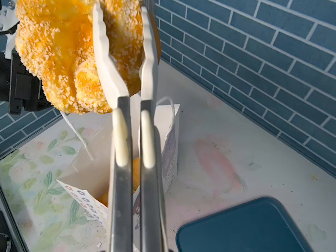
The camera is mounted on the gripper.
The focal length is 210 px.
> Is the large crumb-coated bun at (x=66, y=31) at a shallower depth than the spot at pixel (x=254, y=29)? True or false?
true
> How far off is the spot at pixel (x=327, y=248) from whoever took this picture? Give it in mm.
about 525 millimetres
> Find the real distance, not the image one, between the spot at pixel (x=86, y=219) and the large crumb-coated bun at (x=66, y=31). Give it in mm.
about 497 millimetres
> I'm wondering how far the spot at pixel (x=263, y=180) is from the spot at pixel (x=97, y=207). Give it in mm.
about 456 millimetres
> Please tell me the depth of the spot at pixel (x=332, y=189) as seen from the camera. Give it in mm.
about 605 millimetres
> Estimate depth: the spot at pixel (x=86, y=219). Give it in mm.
about 530 millimetres
